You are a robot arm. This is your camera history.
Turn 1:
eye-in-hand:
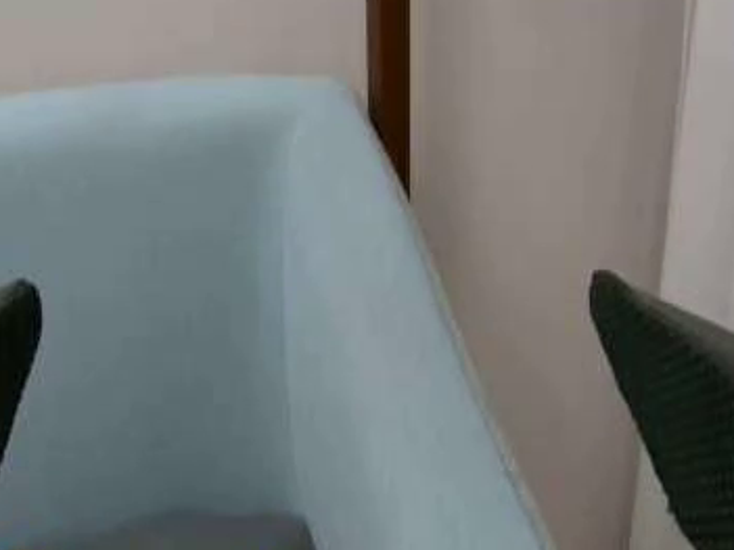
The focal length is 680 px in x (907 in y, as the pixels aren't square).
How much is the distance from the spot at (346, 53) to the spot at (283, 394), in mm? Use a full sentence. distance from the spot at (346, 53) to the spot at (283, 394) is roughly 340 millimetres
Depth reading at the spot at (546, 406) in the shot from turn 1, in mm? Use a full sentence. The spot at (546, 406) in the shot from turn 1 sits 1069 millimetres from the camera.
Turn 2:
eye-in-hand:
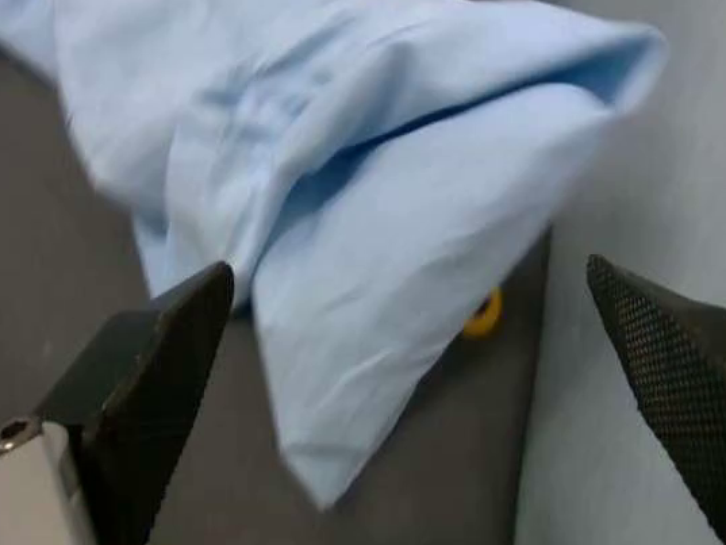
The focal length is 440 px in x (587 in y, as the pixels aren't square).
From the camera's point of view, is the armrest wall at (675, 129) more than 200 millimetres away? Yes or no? Yes
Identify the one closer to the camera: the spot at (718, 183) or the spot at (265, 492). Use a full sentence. Comparing the spot at (718, 183) and the spot at (265, 492), the smaller distance from the camera belongs to the spot at (718, 183).
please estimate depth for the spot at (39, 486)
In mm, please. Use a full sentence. From where the picture was taken, the spot at (39, 486) is about 63 millimetres away.
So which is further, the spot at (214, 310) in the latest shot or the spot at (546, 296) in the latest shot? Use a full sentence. Of the spot at (214, 310) in the latest shot and the spot at (546, 296) in the latest shot, the more remote from the camera is the spot at (546, 296) in the latest shot.
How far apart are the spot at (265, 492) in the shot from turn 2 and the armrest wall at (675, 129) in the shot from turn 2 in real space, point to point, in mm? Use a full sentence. From the spot at (265, 492) in the shot from turn 2 to the armrest wall at (675, 129) in the shot from turn 2 it is 315 millimetres.
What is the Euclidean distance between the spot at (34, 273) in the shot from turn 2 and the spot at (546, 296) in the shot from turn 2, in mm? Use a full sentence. Measured in 3D, the distance from the spot at (34, 273) in the shot from turn 2 to the spot at (546, 296) in the shot from turn 2 is 393 millimetres.
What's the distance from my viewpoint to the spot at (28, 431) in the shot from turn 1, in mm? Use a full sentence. Along the camera's viewing axis, the spot at (28, 431) in the shot from turn 1 is 716 millimetres out.
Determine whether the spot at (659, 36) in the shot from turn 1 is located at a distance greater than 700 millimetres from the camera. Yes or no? Yes
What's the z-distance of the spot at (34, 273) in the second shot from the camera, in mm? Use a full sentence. The camera is separated from the spot at (34, 273) in the second shot by 314 millimetres.
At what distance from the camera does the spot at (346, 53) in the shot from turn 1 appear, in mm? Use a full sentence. Relative to the camera, the spot at (346, 53) in the shot from turn 1 sits at a depth of 890 millimetres.
